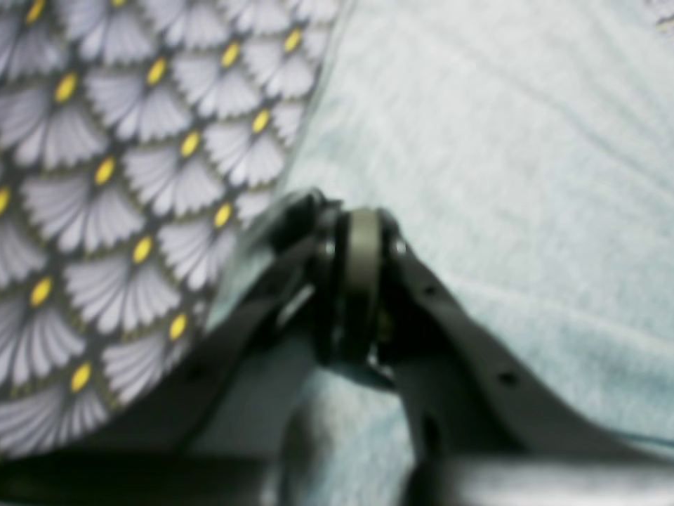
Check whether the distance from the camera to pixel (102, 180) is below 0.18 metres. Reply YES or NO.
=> YES
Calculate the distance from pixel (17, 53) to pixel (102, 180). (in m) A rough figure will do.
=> Roughly 0.05 metres in a straight line.
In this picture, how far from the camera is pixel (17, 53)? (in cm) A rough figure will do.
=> That's 12 centimetres.
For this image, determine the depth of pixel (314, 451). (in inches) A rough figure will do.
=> 5 inches, roughly.
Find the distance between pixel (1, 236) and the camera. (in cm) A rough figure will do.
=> I'd say 11 centimetres.
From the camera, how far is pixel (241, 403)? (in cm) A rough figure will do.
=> 7 centimetres.
